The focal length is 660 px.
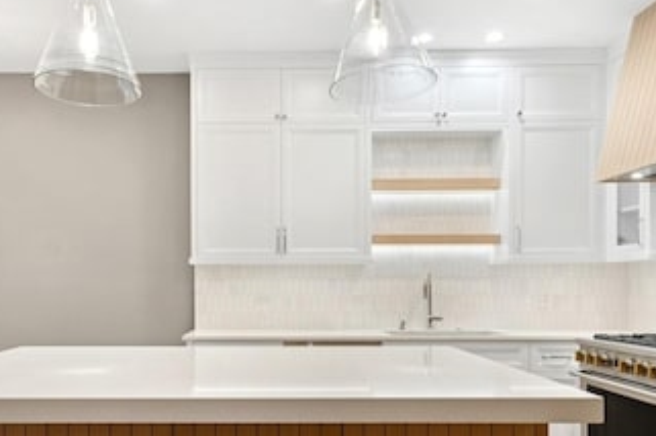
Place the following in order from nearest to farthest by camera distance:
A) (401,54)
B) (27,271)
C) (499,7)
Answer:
(401,54) < (499,7) < (27,271)

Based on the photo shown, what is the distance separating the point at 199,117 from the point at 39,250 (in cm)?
163

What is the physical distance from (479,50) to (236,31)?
1645mm

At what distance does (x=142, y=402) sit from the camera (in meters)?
1.41

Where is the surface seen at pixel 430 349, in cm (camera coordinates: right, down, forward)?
(41, 53, 264)

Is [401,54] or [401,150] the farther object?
[401,150]

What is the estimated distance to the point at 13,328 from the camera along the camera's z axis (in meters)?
4.76

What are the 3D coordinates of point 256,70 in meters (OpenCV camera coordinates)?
(-0.50, -0.98, 4.59)

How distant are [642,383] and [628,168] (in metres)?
1.21

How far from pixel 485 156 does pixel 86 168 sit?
2.94 metres

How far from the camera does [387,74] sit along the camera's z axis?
2.38 meters

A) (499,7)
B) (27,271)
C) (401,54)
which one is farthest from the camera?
(27,271)

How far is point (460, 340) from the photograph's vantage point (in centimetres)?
410

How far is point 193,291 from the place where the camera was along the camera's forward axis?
484cm

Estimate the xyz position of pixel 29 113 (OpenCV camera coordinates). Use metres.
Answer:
(-2.26, -0.77, 4.93)

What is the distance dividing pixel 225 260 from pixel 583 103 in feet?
8.62

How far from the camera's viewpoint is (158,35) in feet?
14.1

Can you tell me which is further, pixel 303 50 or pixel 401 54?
pixel 303 50

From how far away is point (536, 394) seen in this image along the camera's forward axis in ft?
4.95

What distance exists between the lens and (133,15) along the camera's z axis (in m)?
4.01

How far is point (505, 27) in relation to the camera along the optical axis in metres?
4.36

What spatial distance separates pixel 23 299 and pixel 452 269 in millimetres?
3216
